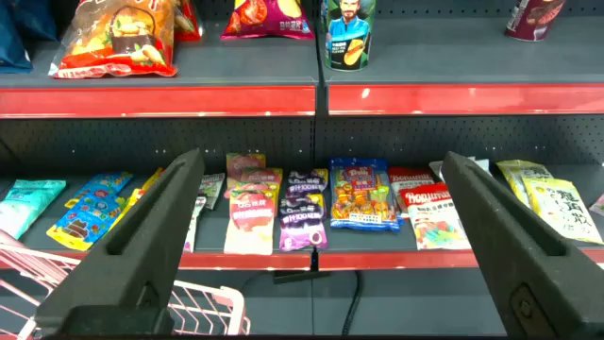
Query: How far is it from the point at <45, 221> over to the point at <348, 46>, in millimetres? Number only.
Result: 799
Query: Estimate how far the point at <505, 302> lies from the point at <270, 248> in the physical scene. (in millimetres) Number only.
Result: 625
Query: How far is the point at <505, 106> from where the picture was taken, in millimetres? Number only.
Result: 413
Query: Which one is closer to the lens, the point at <505, 302> or the point at <270, 248>, in this image?
Result: point at <505, 302>
Query: Depth to the point at <476, 128>, please. (in millimetres) Number only.
Result: 824
Query: Range to the point at <348, 46>, in millimetres? Number only.
Result: 419
Query: Quick sanity check: the point at <33, 259> more than 1000 millimetres out from the camera?
Result: no
